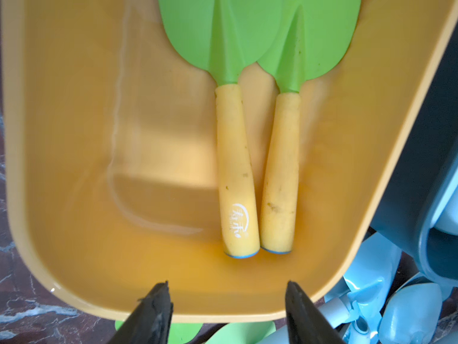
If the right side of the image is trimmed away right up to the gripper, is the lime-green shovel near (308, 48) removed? yes
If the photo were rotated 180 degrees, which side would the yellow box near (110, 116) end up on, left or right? right
